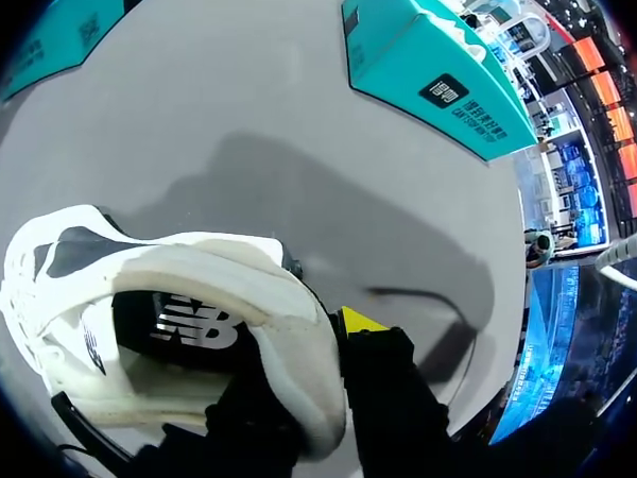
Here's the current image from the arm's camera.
Operator: Estimate depth: the spot at <479, 95>. I need it in cm.
Robot: Around 19.8 cm
Operator: The spot at <434, 182> is how far from the spot at <380, 73> (cm)?
Robot: Around 16.6 cm
Operator: Tell me how much more distant the spot at <252, 88> is than the spot at <190, 206>. I need it in cm.
Robot: Around 2.8 cm
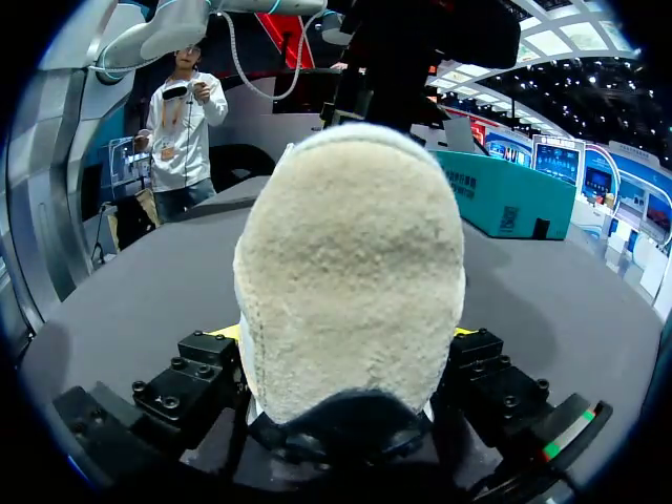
Operator: Estimate depth: the shoe seen at <352, 264>. I need it in cm.
Robot: Around 5.2 cm
Operator: The teal shoebox seen at <494, 193> is how far from the shoe seen at <352, 264> (cm)?
Robot: Around 38.7 cm
Operator: Tell me how much more distant the spot at <183, 215> is than the spot at <286, 204>. I need it in cm.
Robot: Around 33.1 cm
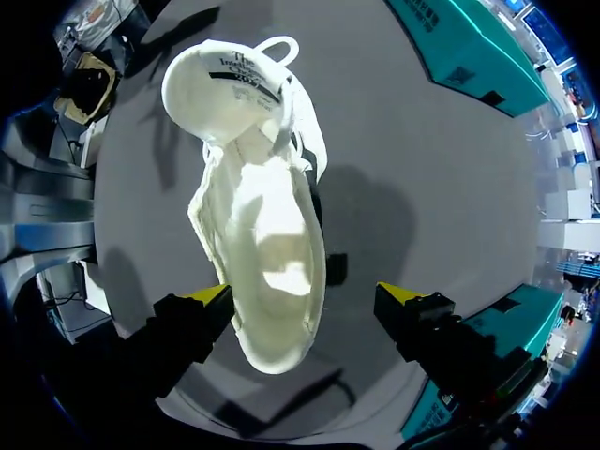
Operator: Estimate depth: the spot at <417, 98>. I need it in cm.
Robot: Around 21.8 cm
Operator: The spot at <179, 150> is how far from the spot at <367, 152> (cm)?
Robot: Around 23.8 cm
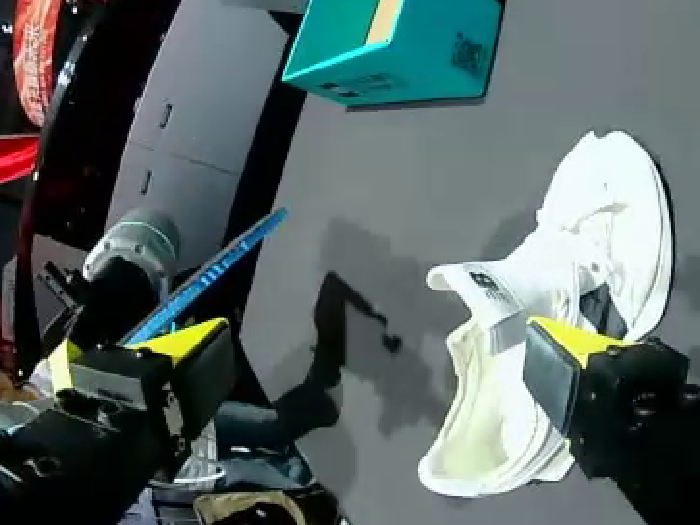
Operator: Estimate depth: the shoe seen at <564, 296>. I need it in cm.
Robot: Around 21.4 cm
Operator: The shoe seen at <564, 296> is how far from the spot at <579, 491> (cm)?
Robot: Around 19.2 cm
